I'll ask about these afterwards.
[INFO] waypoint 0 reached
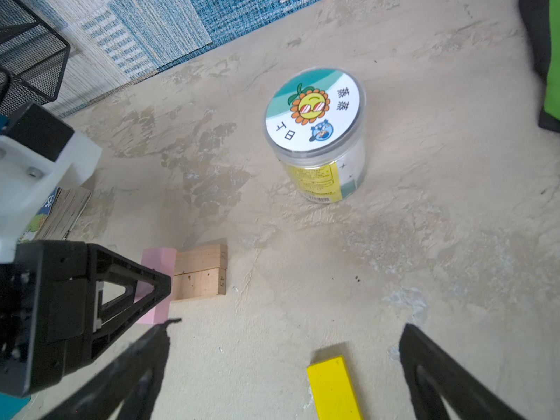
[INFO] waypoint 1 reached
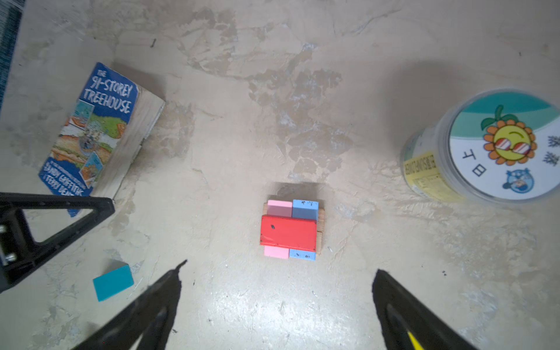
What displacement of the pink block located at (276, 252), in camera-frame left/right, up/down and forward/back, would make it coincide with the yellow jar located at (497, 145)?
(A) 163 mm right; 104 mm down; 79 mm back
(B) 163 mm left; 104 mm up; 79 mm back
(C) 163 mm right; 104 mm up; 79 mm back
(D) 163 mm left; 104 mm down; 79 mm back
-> C
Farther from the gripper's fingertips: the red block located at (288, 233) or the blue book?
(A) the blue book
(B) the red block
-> A
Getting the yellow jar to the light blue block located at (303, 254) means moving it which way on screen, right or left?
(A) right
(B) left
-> B
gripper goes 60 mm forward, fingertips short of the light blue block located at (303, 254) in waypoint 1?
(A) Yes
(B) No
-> A
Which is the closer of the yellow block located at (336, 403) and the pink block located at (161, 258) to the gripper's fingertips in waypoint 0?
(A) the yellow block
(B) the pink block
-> A
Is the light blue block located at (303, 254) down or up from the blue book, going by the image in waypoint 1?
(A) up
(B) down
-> B
